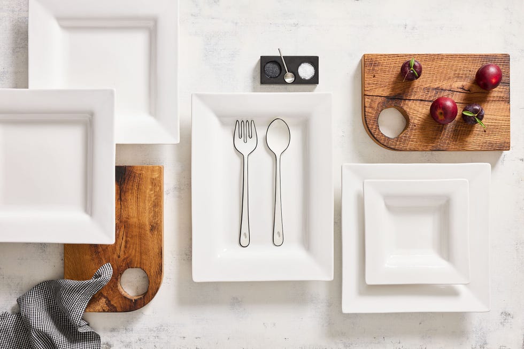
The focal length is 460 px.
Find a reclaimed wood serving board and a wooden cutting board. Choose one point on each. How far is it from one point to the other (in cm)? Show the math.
Reclaimed wood serving board: at (429, 91), depth ~ 87.0 cm
Wooden cutting board: at (126, 240), depth ~ 86.2 cm
Difference in the image plane ~ 63.2 cm
Depth difference = 87.0 - 86.2 = 0.8 cm
Distance = sqrt(difference in the image plane**2 + depth difference**2) = sqrt(63.2**2 + 0.8**2) = 63.2 cm
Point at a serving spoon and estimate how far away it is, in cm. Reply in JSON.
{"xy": [277, 148], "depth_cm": 86.5}
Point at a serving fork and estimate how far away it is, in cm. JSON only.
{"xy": [245, 149], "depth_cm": 86.7}
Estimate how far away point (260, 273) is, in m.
0.852
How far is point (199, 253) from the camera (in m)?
0.850
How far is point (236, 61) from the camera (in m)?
0.884
